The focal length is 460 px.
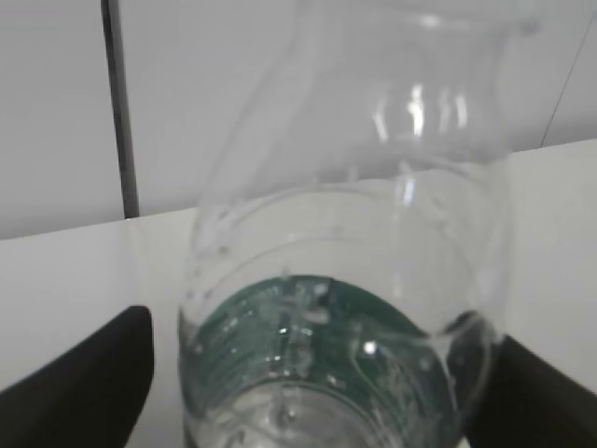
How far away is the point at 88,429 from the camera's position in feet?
0.282

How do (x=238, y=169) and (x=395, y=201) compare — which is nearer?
(x=238, y=169)

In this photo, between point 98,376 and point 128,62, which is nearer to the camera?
point 98,376

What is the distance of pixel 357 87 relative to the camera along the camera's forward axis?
329 mm

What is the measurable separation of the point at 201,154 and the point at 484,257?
19.4 centimetres

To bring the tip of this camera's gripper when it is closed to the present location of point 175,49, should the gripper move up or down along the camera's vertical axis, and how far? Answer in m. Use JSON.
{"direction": "up", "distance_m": 0.118}

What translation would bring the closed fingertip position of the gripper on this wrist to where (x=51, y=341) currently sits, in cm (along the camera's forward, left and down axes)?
(7.8, 10.8, 2.5)

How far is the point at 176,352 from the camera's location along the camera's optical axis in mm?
200

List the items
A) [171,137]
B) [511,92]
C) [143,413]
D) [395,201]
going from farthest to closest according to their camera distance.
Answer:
[511,92]
[395,201]
[171,137]
[143,413]

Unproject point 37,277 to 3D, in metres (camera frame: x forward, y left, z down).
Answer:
(0.230, 0.130, 0.034)

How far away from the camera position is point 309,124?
0.323m

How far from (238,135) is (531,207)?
22.3 centimetres

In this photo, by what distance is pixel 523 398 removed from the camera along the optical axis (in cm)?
8.7

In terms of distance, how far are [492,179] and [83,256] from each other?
31.1 cm

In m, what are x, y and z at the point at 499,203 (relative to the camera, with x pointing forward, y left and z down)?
(0.352, -0.153, -0.004)

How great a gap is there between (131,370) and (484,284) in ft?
0.744

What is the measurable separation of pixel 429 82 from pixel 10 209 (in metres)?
0.299

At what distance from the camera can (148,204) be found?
0.291 m

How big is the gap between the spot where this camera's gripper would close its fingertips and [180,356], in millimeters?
101

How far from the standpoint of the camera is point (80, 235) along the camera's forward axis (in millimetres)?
261

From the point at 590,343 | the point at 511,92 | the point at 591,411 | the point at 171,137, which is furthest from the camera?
the point at 511,92

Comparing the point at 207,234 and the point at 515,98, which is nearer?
the point at 207,234

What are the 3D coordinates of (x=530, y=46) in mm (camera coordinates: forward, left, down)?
(387, -194, -136)

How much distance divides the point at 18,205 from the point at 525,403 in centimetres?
26.3

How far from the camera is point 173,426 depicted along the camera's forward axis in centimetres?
17.2

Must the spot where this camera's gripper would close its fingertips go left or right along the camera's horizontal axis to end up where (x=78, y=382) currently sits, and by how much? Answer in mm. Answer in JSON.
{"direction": "left", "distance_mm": 41}

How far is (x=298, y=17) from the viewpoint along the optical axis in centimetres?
27.5
